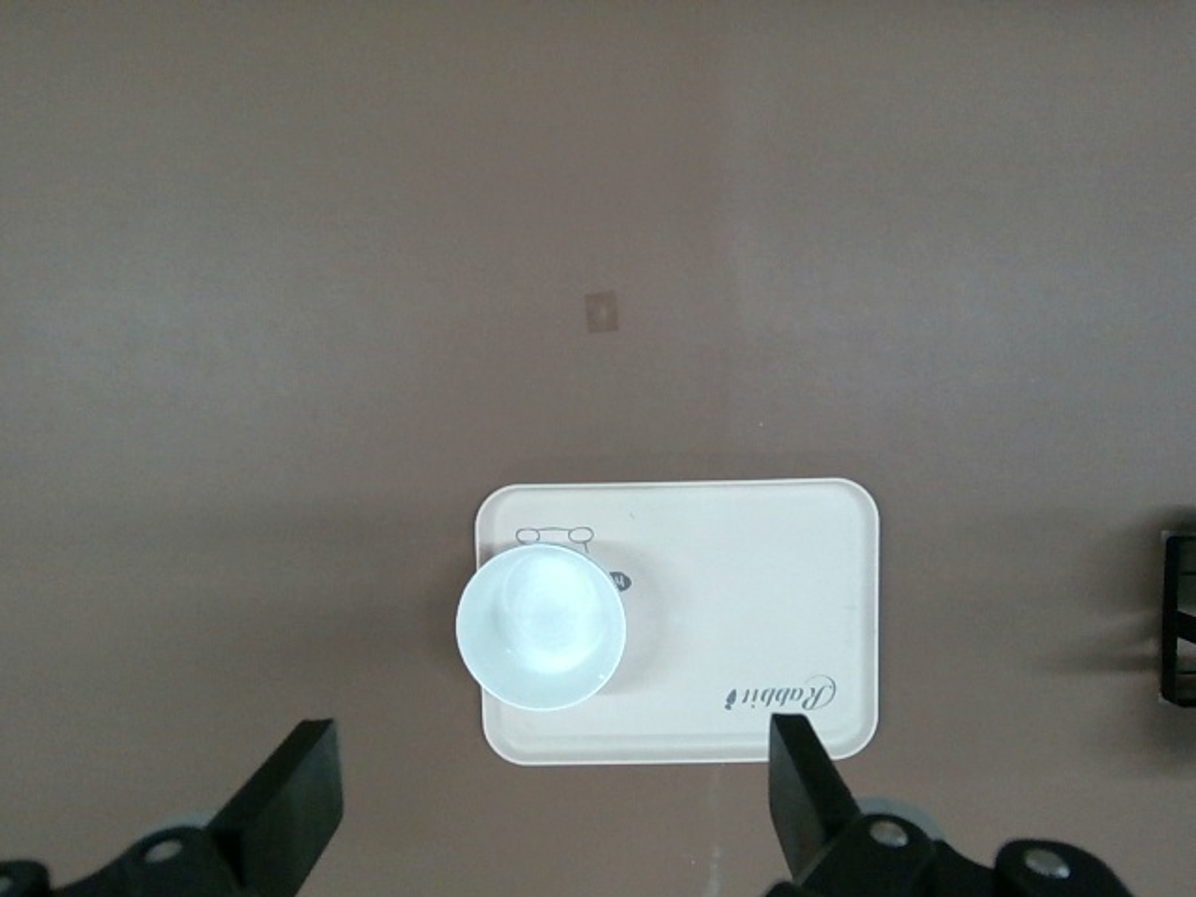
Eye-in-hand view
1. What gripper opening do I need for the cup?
4.7 in
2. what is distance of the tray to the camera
22.0 in
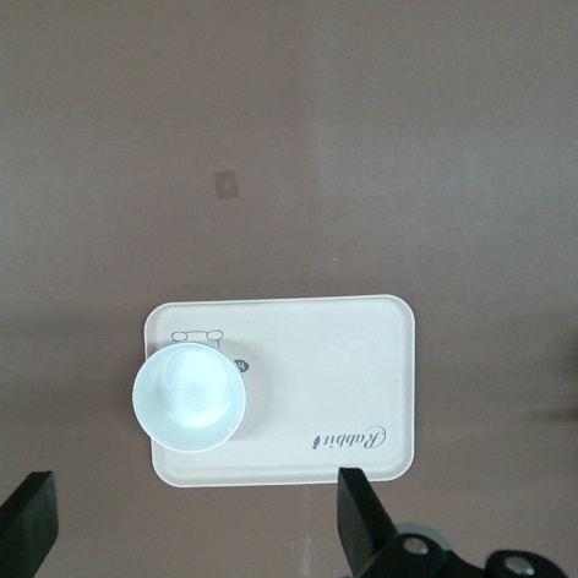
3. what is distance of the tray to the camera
21.6 in
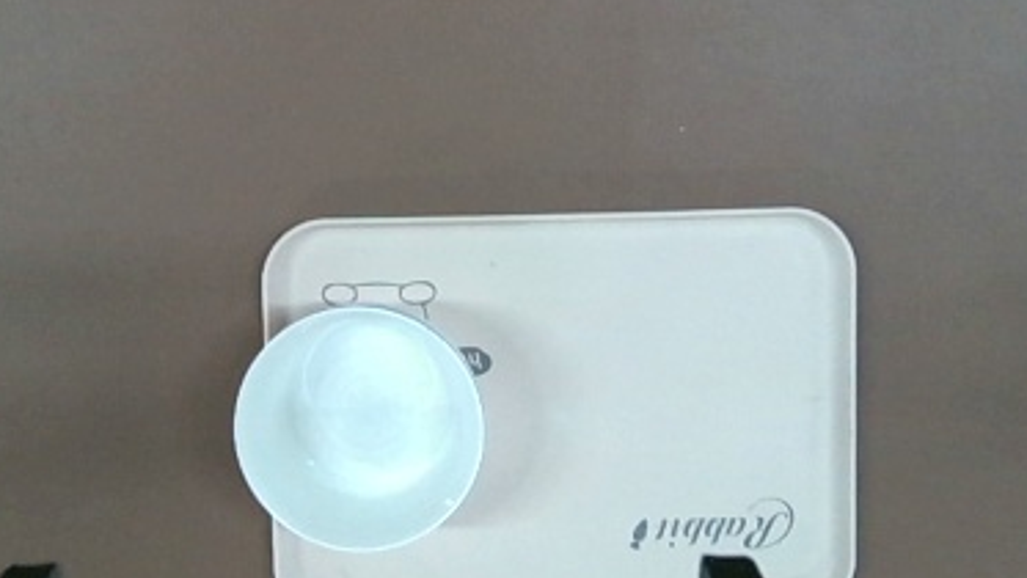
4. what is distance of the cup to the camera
21.6 in
